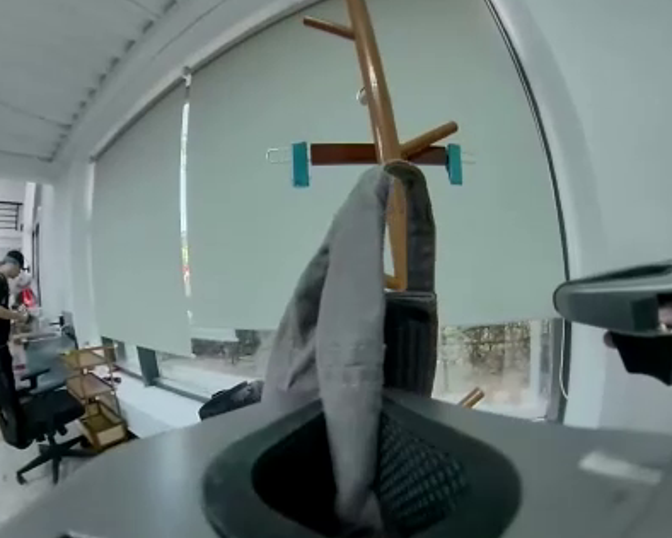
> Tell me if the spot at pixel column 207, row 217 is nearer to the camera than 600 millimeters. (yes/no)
No
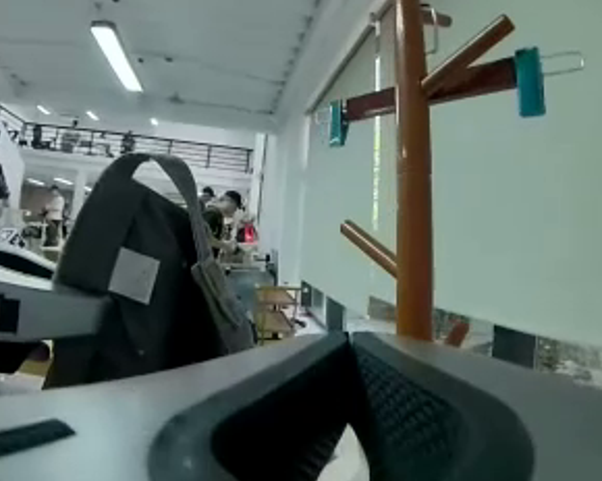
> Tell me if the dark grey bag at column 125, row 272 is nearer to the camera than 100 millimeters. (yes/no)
No
